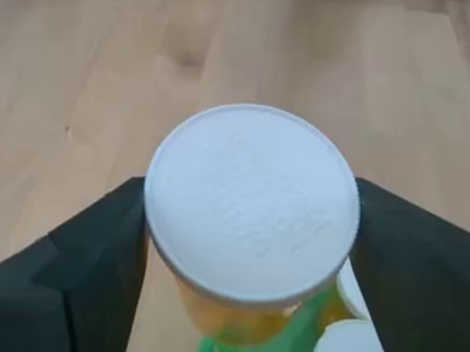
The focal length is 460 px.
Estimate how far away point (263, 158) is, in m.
0.100
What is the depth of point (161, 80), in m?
0.394
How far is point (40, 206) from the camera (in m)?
0.306
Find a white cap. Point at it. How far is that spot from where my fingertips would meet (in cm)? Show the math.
Where the fingertips would meet: pixel (241, 211), depth: about 10.9 cm
White cap: pixel (249, 188), depth: about 9.6 cm
Ahead = object depth - fingertip depth = 9.6 - 10.9 = -1.3 cm
Right of the fingertips: about 0.0 cm
Down from the fingertips: about -0.7 cm
Distance = sqrt(ahead^2 + right^2 + down^2) = sqrt((-1.3)^2 + 0.0^2 + (-0.7)^2) = 1.5 cm
